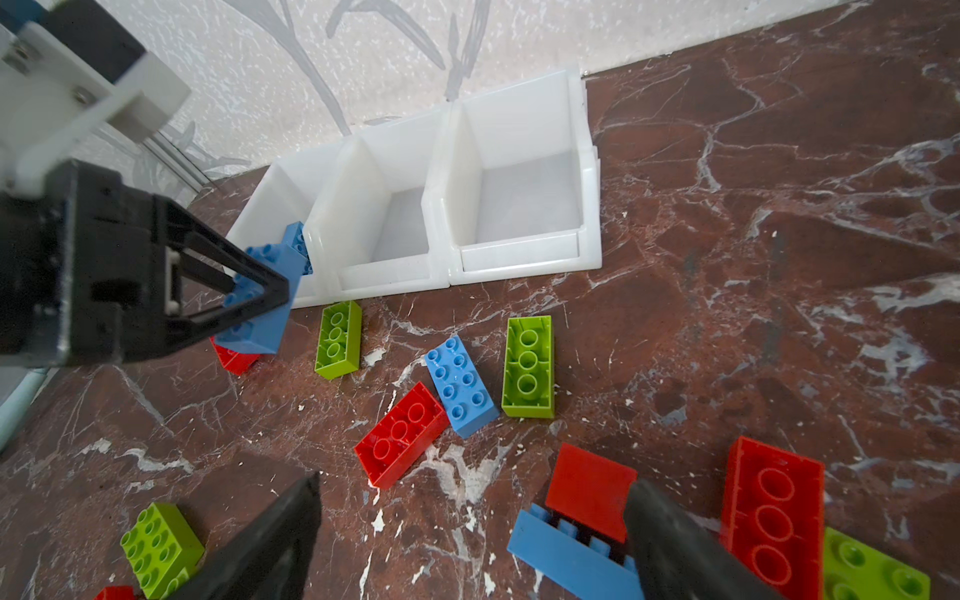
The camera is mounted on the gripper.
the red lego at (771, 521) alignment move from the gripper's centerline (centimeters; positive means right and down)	14.0, 6.5
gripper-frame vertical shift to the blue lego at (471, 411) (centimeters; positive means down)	7.8
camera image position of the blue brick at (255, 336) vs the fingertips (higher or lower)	higher
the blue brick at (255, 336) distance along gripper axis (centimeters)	11.2
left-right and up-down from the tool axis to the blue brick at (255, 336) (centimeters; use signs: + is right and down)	-12.4, 2.1
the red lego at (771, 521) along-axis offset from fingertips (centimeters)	3.2
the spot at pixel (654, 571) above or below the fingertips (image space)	below
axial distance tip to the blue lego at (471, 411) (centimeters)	11.2
